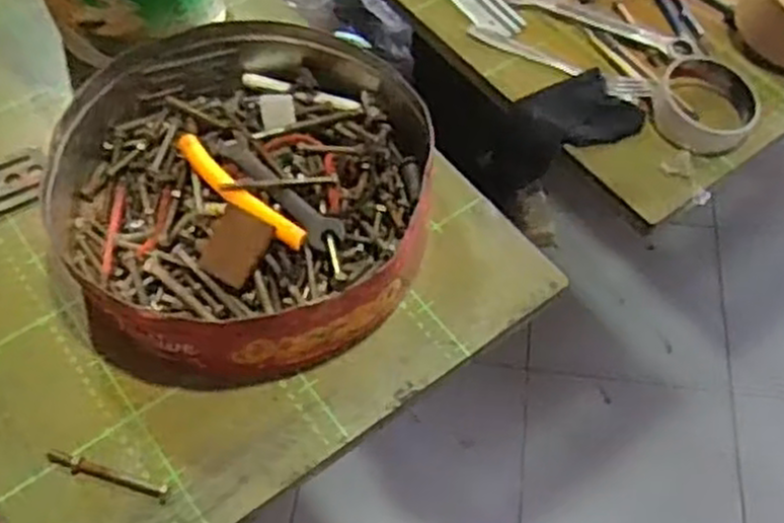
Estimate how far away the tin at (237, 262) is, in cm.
57.7
